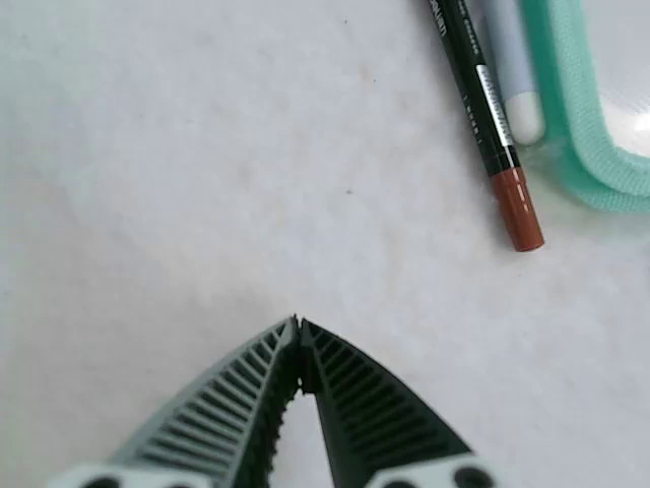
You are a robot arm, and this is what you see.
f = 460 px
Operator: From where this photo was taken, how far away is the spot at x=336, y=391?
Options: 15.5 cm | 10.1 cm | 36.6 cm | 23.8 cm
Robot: 10.1 cm
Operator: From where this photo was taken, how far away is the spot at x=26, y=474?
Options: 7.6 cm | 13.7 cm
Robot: 13.7 cm
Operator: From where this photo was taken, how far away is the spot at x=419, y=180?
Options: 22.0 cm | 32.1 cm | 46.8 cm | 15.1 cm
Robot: 15.1 cm
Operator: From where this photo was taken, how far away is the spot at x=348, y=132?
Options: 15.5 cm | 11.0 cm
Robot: 15.5 cm
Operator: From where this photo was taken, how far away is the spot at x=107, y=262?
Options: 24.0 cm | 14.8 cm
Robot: 14.8 cm
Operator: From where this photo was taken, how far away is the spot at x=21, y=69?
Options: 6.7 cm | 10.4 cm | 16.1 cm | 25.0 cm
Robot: 16.1 cm
